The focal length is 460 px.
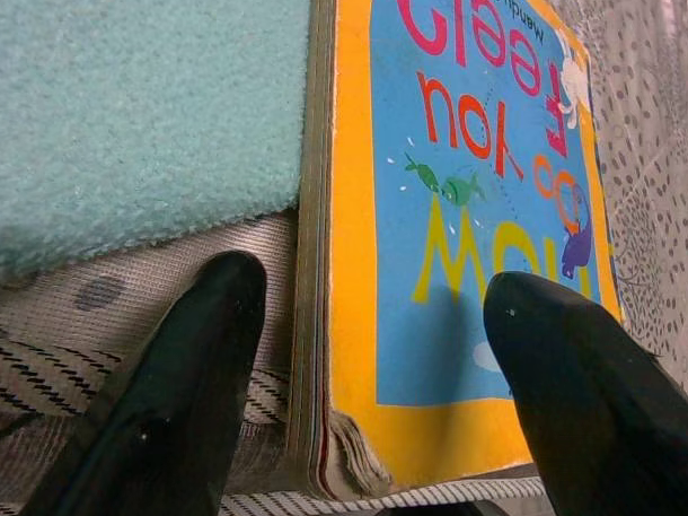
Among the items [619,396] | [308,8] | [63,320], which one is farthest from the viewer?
[308,8]

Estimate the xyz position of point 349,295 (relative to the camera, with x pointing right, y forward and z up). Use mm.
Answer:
(1, 95, -8)

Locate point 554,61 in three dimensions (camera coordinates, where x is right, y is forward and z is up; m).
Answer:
(0.084, 0.183, 0.079)

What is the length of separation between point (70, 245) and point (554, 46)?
0.19 meters

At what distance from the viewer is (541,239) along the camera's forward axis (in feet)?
0.50

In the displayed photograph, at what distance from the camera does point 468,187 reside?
0.13m

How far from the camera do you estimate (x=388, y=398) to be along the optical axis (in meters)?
0.10

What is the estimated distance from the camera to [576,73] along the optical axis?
0.652 ft

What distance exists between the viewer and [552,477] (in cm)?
7.5

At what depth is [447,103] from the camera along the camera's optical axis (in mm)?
131

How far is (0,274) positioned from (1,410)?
0.074ft

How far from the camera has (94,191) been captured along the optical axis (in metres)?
0.08

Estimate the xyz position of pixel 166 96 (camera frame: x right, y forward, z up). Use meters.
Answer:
(-0.034, 0.087, 0.031)

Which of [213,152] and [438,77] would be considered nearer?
[213,152]

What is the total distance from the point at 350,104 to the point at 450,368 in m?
0.07

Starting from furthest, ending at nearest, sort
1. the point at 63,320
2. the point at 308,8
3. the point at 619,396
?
the point at 308,8, the point at 63,320, the point at 619,396

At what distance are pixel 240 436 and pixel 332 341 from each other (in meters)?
0.03

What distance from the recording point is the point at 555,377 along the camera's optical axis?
0.07 meters

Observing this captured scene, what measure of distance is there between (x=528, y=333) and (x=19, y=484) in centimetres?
9.1

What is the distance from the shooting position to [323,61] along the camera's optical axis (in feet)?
0.35

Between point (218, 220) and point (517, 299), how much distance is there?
62mm

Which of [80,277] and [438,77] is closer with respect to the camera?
[80,277]

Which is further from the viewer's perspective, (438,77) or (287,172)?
(438,77)
